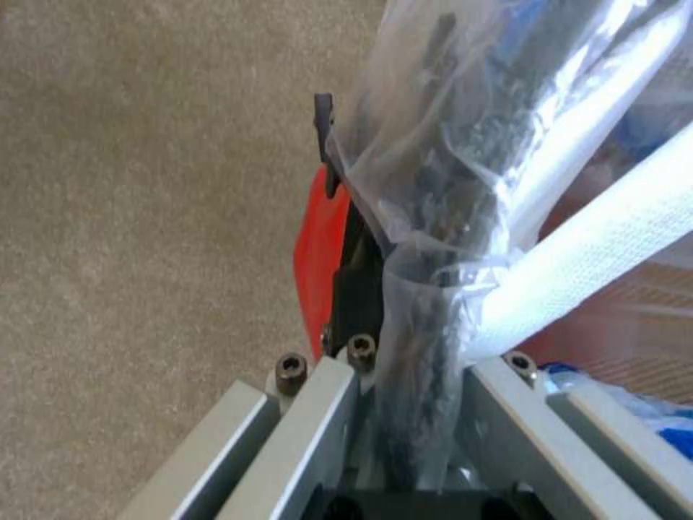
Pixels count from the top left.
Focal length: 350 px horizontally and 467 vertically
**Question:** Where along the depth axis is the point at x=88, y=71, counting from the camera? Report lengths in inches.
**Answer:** 14.6 in

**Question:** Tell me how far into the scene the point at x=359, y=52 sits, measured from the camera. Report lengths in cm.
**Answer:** 55.2 cm

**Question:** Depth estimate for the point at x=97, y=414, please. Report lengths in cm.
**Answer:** 33.1 cm

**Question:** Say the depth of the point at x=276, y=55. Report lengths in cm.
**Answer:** 48.1 cm

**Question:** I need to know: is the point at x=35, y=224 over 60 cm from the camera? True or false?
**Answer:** false

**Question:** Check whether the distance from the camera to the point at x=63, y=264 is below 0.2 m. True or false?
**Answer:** false

